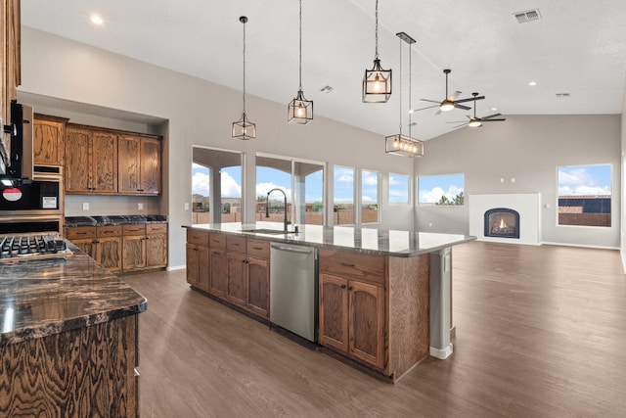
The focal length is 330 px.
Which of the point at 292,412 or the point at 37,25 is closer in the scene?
the point at 292,412

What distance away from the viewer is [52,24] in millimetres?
4422

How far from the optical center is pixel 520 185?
32.0ft

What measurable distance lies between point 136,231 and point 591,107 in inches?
408

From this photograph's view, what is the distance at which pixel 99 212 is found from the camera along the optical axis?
549 cm

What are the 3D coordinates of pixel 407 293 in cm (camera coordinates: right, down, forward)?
(66, 58, 229)

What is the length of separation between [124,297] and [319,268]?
1669 millimetres

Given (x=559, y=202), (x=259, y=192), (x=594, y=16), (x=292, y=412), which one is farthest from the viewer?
(x=559, y=202)

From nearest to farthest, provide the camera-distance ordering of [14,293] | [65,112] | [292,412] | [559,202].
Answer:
[14,293] < [292,412] < [65,112] < [559,202]

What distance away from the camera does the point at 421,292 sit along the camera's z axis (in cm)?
245

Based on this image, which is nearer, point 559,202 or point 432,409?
point 432,409

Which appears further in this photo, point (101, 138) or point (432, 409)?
point (101, 138)

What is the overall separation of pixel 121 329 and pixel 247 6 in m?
4.55

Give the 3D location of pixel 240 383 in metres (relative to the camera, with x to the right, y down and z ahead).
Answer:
(-0.47, 1.13, 2.13)

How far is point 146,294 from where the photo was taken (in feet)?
13.8

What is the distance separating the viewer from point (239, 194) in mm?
6762

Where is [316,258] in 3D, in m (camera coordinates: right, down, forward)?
(0.03, 0.39, 2.59)

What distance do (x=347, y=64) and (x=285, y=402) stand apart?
18.4 ft

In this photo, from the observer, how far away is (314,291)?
2602mm

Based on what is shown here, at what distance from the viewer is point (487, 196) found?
10.1 meters

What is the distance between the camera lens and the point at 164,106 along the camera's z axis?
5.62 m

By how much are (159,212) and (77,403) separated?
5.56 metres

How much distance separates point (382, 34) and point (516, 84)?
3.57 meters
